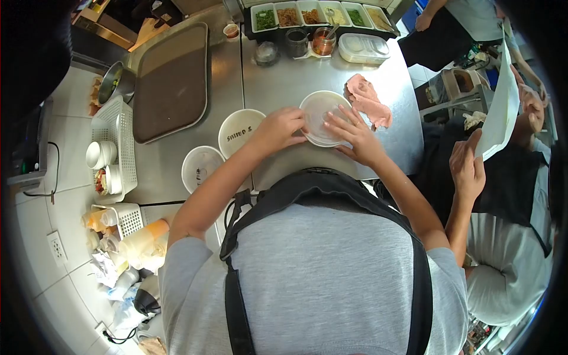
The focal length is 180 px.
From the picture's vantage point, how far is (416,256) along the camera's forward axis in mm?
148

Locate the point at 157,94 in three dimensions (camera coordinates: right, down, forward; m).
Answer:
(-0.466, -0.332, 0.477)

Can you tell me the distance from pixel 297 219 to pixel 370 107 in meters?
0.41

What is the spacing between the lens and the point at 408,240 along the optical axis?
15.9cm

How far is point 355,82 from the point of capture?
452 millimetres

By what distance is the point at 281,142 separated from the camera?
35.4 cm

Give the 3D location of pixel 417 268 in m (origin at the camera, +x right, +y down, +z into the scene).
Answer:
(0.139, 0.087, 0.139)

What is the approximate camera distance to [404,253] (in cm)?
14.9

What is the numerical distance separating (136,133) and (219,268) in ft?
2.19

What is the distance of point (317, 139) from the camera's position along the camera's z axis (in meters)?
0.40

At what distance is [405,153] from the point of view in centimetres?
47.5

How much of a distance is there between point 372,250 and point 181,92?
65.8 cm

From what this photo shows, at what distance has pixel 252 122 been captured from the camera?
0.41m

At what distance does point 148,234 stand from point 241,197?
46.7cm

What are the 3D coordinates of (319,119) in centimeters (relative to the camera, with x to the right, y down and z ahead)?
(7.8, -15.3, 39.5)

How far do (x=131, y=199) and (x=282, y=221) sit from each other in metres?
0.64

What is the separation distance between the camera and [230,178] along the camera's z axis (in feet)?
1.12

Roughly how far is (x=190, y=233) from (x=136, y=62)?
80.0 cm
